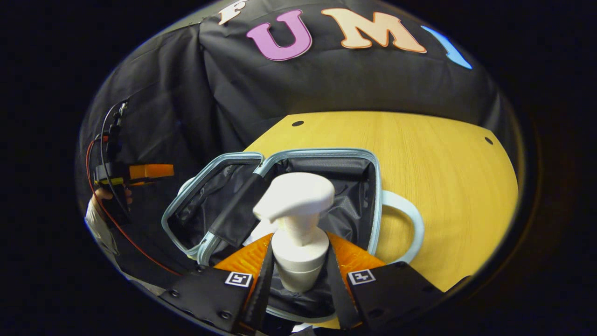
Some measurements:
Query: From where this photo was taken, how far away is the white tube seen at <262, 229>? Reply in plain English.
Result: The depth of the white tube seen at <262, 229> is 27.1 cm.
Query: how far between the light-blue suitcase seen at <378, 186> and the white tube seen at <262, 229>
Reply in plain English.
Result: distance from the light-blue suitcase seen at <378, 186> to the white tube seen at <262, 229> is roughly 23.0 cm
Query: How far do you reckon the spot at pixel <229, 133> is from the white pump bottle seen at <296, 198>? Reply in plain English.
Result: The direct distance between the spot at pixel <229, 133> and the white pump bottle seen at <296, 198> works out to 102.1 cm.
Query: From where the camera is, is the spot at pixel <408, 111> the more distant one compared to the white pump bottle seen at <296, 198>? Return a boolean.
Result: True
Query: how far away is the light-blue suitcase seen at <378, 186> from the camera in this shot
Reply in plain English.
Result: Measured from the camera, the light-blue suitcase seen at <378, 186> is 21.2 cm away.
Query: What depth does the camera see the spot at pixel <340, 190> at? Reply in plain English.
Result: Looking through the camera, the spot at pixel <340, 190> is about 29.8 cm away.
